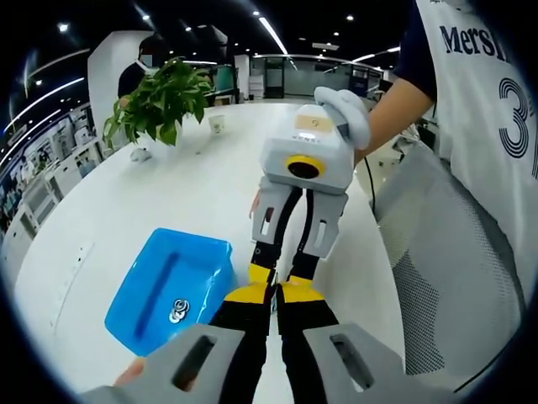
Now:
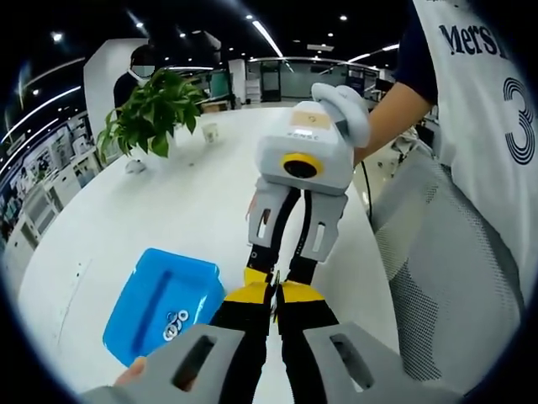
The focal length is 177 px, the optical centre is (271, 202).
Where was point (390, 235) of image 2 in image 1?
[393, 223]
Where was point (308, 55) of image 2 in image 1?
[312, 54]
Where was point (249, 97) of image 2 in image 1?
[252, 92]
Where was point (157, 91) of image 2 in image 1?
[167, 80]
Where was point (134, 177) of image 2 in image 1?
[138, 165]
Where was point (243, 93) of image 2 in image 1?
[246, 88]
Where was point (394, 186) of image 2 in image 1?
[395, 179]
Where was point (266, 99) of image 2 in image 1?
[268, 96]
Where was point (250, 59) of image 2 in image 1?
[255, 55]
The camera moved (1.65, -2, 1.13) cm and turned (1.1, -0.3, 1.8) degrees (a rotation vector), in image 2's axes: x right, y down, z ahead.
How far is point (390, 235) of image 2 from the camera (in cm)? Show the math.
Same point in image 1: (393, 223)
Lens distortion: too large to triangulate
Depth by eye ≈ 26.1 cm
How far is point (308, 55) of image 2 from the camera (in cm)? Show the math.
Same point in image 1: (312, 54)
Lens distortion: too large to triangulate
Depth by eye ≈ 432.7 cm
